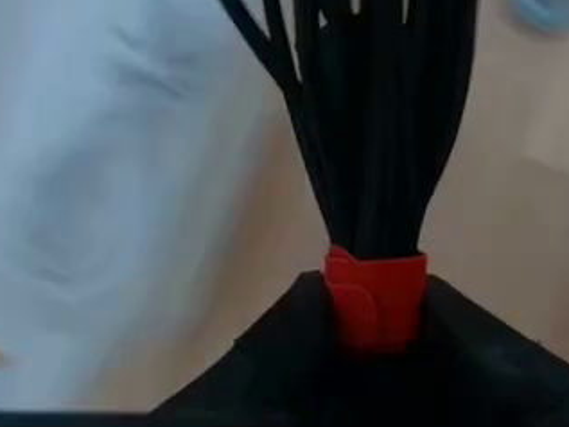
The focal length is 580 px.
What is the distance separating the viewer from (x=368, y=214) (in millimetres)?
90

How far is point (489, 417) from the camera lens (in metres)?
0.069

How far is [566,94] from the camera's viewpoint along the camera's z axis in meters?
0.197

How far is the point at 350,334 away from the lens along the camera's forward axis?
0.089 m

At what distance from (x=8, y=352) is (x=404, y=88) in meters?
0.237

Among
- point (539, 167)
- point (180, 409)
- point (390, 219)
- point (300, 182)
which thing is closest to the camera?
point (180, 409)

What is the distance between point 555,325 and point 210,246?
133 millimetres

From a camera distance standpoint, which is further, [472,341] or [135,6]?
[135,6]

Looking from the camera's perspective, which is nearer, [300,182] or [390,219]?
[390,219]

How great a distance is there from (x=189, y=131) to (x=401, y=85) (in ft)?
0.515

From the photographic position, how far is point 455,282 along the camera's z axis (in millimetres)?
207

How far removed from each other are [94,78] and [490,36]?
0.153m

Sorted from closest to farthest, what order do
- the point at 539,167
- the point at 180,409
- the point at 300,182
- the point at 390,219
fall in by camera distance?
1. the point at 180,409
2. the point at 390,219
3. the point at 539,167
4. the point at 300,182

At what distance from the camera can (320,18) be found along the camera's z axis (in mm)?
91

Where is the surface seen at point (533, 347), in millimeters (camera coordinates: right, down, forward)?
(33, 18, 75)

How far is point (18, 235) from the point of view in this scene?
0.250 m

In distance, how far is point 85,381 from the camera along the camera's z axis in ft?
0.834

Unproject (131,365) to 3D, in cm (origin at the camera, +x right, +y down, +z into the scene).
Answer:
(-6.3, 6.3, 24.8)

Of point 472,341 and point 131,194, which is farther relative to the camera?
point 131,194

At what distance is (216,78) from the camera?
0.234 m

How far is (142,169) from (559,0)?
16.9cm

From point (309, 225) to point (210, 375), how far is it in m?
0.159

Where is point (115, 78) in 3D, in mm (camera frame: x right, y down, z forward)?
(-66, -54, 234)
